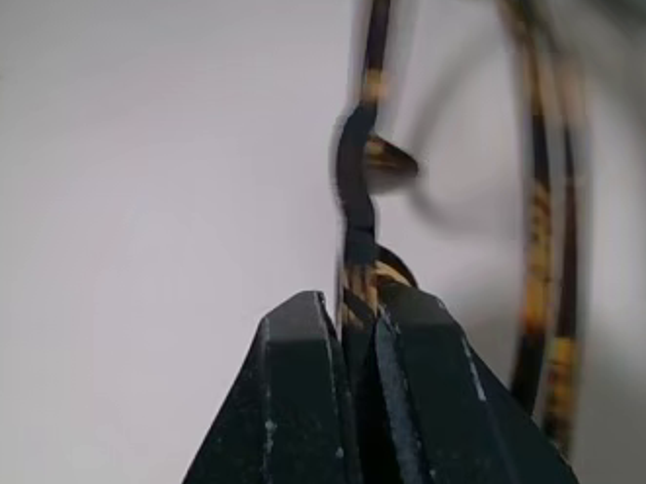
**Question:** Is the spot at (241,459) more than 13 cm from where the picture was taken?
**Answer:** no

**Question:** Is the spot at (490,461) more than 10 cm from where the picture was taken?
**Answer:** no

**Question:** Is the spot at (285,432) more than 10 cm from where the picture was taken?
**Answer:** no

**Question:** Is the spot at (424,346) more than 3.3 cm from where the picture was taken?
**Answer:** yes

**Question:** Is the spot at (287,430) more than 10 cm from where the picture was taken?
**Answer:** no

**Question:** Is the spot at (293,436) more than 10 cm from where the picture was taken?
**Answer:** no

